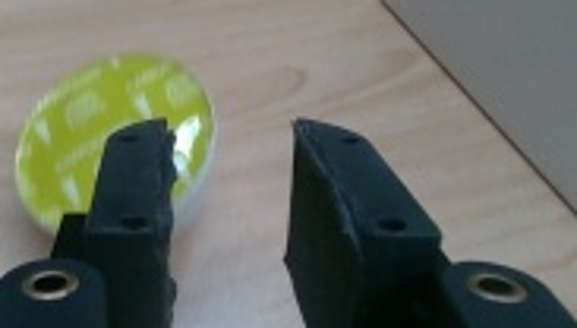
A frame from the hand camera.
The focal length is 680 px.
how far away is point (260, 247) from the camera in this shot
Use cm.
Around 19.8 cm
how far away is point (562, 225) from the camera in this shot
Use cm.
Around 23.3 cm
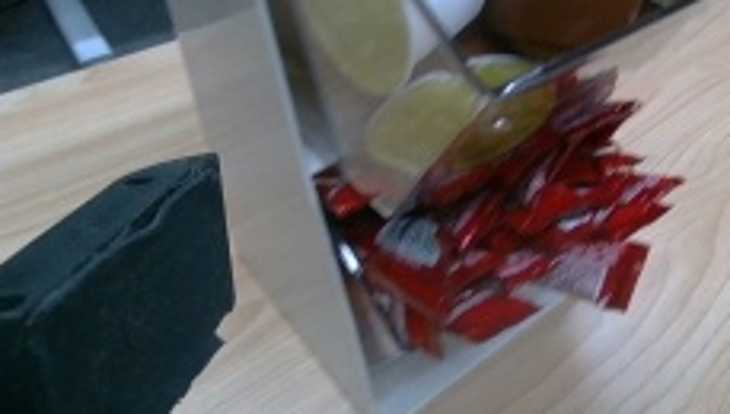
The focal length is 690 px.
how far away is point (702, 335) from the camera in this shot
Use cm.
Around 31.6 cm
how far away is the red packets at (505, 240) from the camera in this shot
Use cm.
Around 24.1 cm
